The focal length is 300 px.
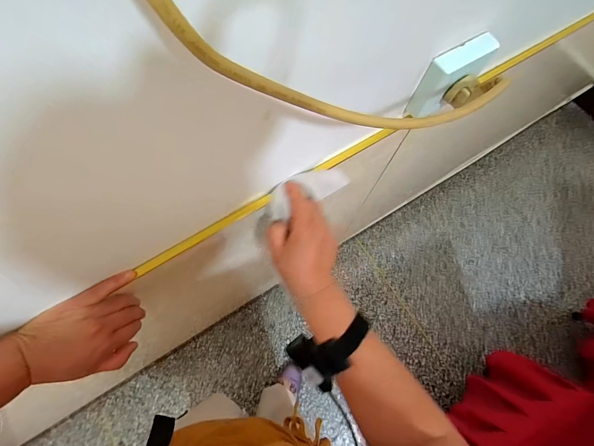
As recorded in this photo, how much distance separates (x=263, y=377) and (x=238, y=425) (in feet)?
2.808

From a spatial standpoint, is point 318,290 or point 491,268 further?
point 491,268

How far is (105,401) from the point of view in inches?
45.24

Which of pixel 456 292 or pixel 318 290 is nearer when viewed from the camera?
pixel 318 290

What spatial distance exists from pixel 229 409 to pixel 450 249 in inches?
43.51

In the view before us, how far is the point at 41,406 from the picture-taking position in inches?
44.57

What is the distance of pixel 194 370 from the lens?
1.202m

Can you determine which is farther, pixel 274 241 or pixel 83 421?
pixel 83 421

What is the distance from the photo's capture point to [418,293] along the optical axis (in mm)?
1298

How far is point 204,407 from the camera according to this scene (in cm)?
75.0

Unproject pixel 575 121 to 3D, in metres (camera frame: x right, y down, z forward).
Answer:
(1.379, -0.501, 1.506)

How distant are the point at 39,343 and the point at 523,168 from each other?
178.1 cm

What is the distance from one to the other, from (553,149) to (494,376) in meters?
1.158

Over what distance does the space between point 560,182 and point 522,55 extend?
4.307ft

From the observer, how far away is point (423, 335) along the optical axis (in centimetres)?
124.5

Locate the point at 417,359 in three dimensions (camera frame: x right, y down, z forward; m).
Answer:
(0.484, 0.547, 1.219)

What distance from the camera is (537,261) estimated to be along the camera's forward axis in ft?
4.380

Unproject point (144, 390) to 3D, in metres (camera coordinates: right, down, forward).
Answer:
(-0.586, 0.643, 1.167)

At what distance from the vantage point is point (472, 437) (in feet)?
2.809

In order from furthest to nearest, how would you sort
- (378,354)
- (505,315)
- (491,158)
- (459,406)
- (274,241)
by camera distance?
(491,158) > (505,315) > (459,406) > (274,241) > (378,354)

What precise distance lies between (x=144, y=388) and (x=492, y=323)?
1430 mm

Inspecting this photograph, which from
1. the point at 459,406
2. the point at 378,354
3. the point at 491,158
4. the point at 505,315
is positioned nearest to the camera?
the point at 378,354

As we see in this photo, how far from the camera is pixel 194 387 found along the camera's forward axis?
3.891 ft
